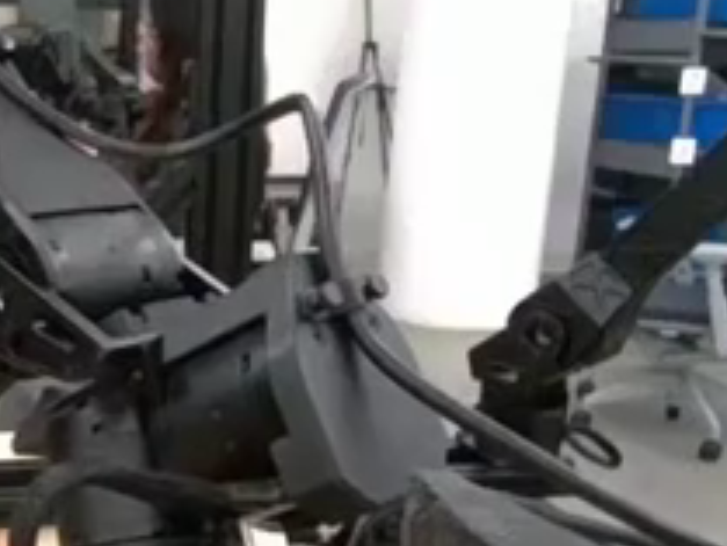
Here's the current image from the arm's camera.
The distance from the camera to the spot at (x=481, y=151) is 508.1 cm.
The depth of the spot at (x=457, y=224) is 506.6 cm.
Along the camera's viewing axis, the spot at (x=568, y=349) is 89.6 cm out.
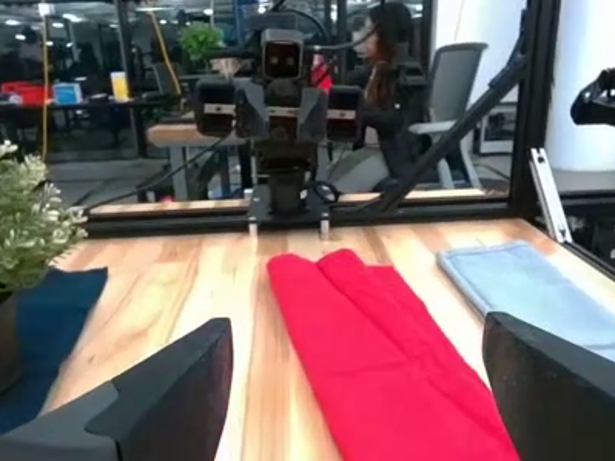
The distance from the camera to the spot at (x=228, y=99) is 57.0 cm.
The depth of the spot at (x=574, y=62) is 437.3 cm.
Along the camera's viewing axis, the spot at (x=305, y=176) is 75.1 cm out.
